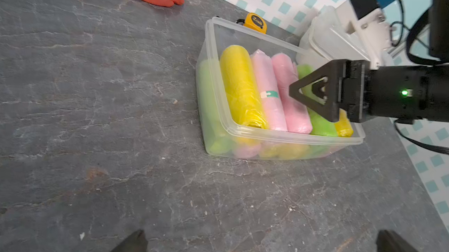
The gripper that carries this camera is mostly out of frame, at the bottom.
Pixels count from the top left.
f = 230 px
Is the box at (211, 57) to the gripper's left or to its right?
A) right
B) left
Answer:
B
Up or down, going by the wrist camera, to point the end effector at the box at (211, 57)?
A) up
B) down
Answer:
A
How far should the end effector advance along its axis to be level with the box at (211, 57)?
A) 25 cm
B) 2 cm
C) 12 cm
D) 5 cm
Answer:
A
